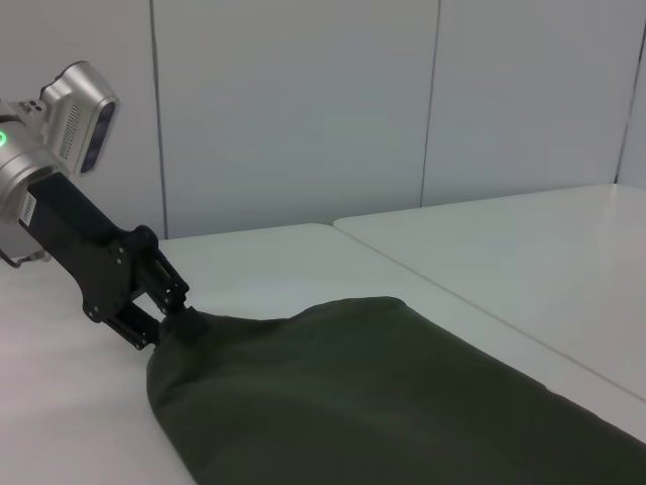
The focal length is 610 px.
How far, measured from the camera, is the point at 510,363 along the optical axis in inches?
19.20

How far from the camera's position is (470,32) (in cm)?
88.2

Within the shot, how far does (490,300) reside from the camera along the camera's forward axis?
604 mm

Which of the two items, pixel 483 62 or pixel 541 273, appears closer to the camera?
pixel 541 273

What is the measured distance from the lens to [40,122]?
46.5cm

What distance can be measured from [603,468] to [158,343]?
0.321m

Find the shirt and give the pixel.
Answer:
[384,403]

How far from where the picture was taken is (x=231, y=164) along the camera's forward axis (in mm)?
800

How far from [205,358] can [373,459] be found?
0.155 metres

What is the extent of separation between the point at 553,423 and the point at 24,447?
33.9 centimetres

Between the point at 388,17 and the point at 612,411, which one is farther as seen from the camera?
the point at 388,17

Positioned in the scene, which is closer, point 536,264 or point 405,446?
point 405,446

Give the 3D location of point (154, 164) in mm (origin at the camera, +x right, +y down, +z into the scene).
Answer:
(-215, -98, 760)

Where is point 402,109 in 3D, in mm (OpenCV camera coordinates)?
(105, -192, 878)

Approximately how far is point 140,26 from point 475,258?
46.8cm

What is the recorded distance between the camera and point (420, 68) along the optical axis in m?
0.868

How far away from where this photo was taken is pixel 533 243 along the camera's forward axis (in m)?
0.780

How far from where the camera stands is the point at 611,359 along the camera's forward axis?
500mm
